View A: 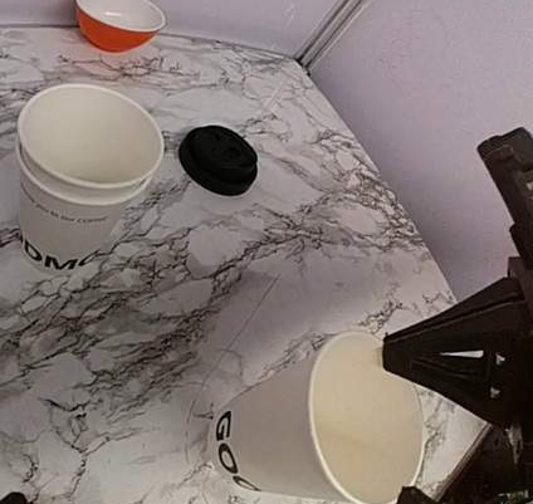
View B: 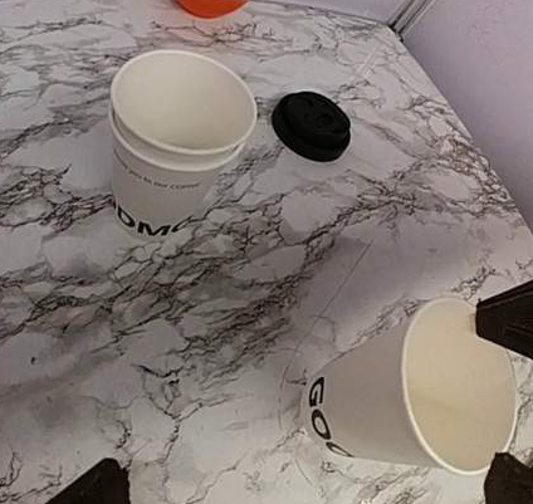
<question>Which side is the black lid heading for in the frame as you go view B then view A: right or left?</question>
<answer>Left</answer>
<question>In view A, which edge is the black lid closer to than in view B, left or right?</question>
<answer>Left</answer>
